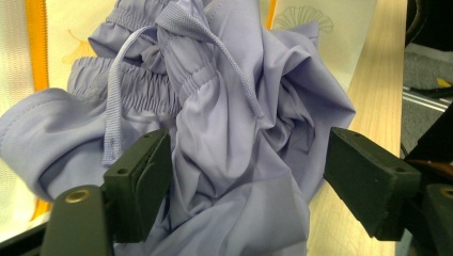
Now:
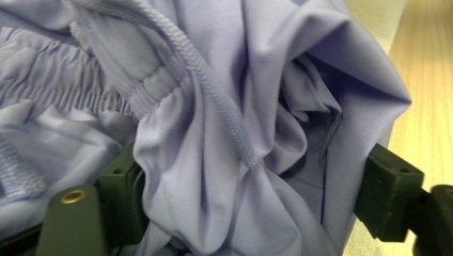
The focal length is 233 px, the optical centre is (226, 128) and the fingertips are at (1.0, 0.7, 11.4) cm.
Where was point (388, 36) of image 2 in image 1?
[349, 71]
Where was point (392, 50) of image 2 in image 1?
[352, 80]
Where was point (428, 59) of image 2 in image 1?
[380, 86]
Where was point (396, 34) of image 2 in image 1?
[356, 70]
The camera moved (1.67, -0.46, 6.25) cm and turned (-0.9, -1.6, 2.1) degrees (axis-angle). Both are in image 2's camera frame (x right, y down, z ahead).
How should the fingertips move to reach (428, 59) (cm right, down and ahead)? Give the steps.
Same point in image 1: (380, 86)
Lens distortion: small
Corrected for the turn = (380, 86) rotated by (0.9, 1.6, -2.1) degrees = (388, 75)
Disparity in x = 388 - 428 = -40 px
Pixels from centre = 388 - 226 = 162 px
Depth = (focal length * move right - pixels from centre * move ahead) / disparity = (233 * 1.67 - 162 * 6.25) / (-40) = (389.11 - 1012.5) / (-40) = -623.39 / (-40) = 15.6 cm
Right of the camera ~ 13.7 cm
Down from the camera ~ -4.7 cm
Offset = (right, down, depth) - fingertips = (13.7, -4.7, 15.6) - (1.0, 0.7, 11.4) = (12.7, -5.4, 4.2) cm
Would closing now pinch that exact spot? no
